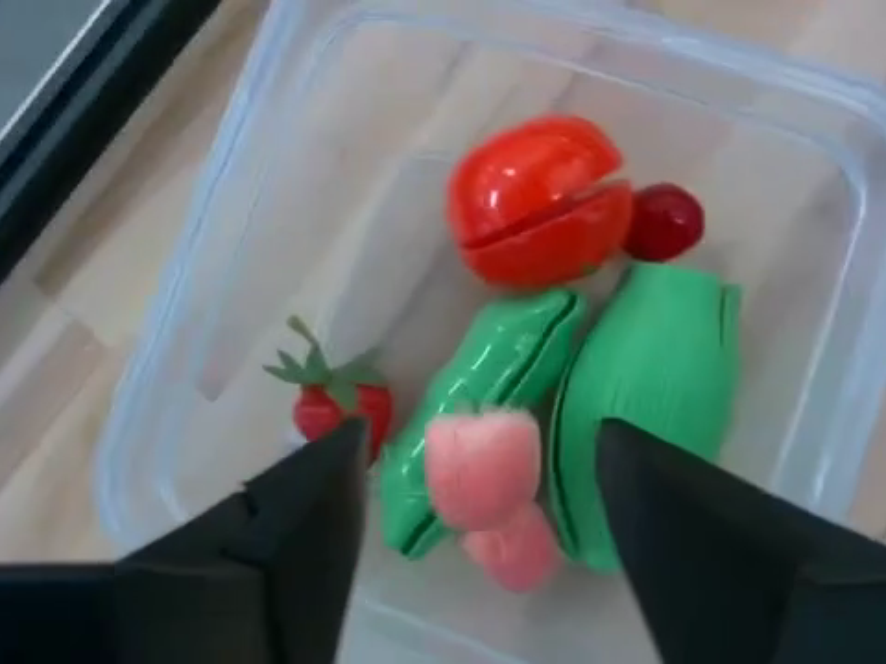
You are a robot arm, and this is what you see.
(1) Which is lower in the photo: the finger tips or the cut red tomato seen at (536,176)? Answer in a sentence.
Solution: In the photo, the finger tips appear lower than the cut red tomato seen at (536,176).
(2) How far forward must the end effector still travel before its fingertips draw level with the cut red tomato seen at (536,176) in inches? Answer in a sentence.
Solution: Along where the gripper points, the separation between its tips and the cut red tomato seen at (536,176) is 3.9 inches.
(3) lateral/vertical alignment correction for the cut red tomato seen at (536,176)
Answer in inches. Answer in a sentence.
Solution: For a straight-on approach to the cut red tomato seen at (536,176), shift the end effector 0.9 inches right and 1.5 inches up.
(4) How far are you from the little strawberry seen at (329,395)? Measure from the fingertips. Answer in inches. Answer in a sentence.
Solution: Measured from the fingertips, the little strawberry seen at (329,395) is 4.5 inches away.
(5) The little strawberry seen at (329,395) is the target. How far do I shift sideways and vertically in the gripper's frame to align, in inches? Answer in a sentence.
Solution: Aligning the claw with the little strawberry seen at (329,395) in gripper coordinates takes 1.8 inches left and 1.5 inches down.
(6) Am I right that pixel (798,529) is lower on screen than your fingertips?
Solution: Yes.
